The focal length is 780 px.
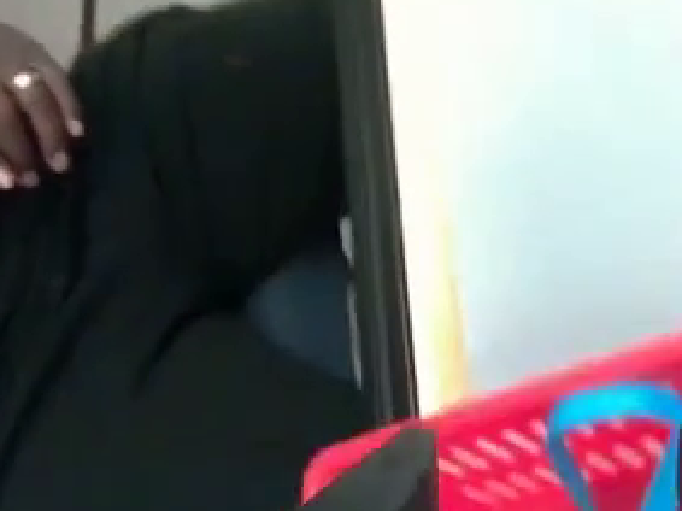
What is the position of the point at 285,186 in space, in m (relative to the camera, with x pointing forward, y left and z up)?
(0.585, 0.036, 0.048)

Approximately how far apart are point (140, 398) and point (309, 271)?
0.148m

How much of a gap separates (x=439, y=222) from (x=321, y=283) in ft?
1.152

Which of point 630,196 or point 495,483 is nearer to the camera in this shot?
point 495,483

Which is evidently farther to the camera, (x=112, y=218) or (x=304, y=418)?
(x=112, y=218)

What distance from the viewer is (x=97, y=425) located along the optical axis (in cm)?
56.0

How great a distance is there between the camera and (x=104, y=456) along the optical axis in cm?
54.7

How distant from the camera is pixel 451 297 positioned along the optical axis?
0.237 m

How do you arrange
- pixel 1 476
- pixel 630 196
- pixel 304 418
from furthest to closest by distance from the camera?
1. pixel 1 476
2. pixel 304 418
3. pixel 630 196

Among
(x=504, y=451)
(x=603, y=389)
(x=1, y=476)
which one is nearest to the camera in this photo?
(x=603, y=389)

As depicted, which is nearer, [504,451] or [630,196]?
[504,451]

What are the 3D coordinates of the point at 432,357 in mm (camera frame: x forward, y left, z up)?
(234, -28, -31)

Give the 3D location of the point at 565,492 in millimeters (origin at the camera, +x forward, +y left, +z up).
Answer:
(185, -56, -59)

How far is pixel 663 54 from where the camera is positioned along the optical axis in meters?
0.209

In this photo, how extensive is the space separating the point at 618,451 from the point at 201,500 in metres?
0.389

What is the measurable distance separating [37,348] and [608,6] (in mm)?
480

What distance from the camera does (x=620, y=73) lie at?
217 millimetres

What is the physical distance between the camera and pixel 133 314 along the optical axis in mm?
590

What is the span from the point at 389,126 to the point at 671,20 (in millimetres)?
100

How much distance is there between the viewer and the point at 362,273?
0.269 meters

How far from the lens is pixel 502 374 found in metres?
0.216

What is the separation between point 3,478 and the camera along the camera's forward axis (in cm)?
58.0

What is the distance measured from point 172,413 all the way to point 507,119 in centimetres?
37.5
